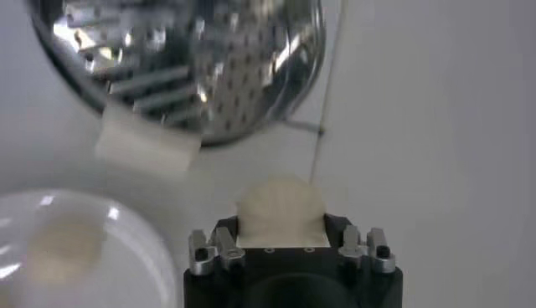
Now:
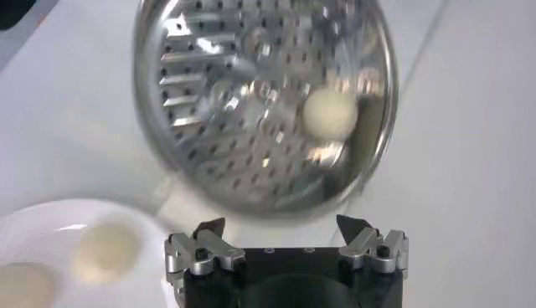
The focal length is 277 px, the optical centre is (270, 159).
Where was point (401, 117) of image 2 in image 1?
[343, 56]
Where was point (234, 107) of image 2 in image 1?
[161, 44]
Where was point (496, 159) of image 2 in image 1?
[441, 82]
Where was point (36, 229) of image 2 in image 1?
out of view
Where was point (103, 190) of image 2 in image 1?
[47, 180]
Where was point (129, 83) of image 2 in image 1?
[48, 62]
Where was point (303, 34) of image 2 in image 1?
out of view
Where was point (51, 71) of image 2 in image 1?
out of view
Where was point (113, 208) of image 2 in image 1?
[62, 194]
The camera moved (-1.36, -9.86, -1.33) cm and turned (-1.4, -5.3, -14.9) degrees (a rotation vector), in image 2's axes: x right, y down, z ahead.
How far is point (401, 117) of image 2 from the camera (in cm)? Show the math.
Match in image 1: (343, 56)
Lens distortion: small
With the camera's turn undone = (343, 56) rotated by (1.4, 5.3, 14.9) degrees = (398, 71)
Parallax in y = 71 − 117 = -46 px
Pixels from centre = 71 − 159 = -88 px
Depth = (focal length × move down − pixels from centre × move ahead) ÷ parallax = (277 × (-9.86) − (-88) × (-1.33)) ÷ (-46) = (-2731.22 − 117.04) ÷ (-46) = -2848.26 ÷ (-46) = 61.9 cm
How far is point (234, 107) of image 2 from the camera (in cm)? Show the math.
Match in image 1: (161, 44)
Lens distortion: small
With the camera's turn undone = (161, 44) rotated by (1.4, 5.3, 14.9) degrees = (221, 19)
Parallax in y = 19 − 107 = -88 px
Pixels from centre = 19 − 159 = -140 px
Depth = (focal length × move down − pixels from centre × move ahead) ÷ parallax = (277 × (-9.86) − (-140) × (-1.33)) ÷ (-88) = (-2731.22 − 186.2) ÷ (-88) = -2917.42 ÷ (-88) = 33.2 cm
